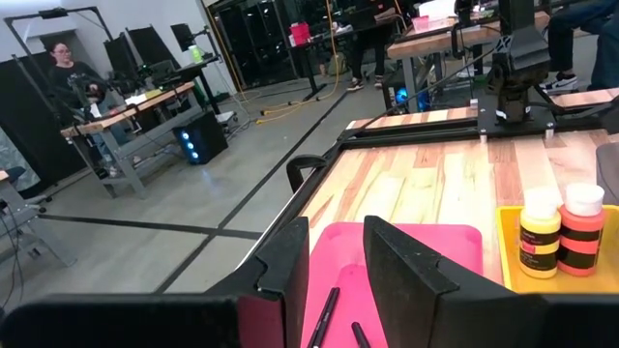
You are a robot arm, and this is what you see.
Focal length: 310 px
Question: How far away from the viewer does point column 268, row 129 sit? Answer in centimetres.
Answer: 413.5 cm

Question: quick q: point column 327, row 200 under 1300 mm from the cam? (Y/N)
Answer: Y

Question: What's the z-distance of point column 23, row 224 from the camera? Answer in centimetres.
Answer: 232.6 cm

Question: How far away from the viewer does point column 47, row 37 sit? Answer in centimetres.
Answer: 388.4 cm

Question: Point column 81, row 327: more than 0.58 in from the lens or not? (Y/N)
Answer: Y

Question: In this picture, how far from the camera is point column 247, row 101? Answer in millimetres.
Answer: 5584 mm

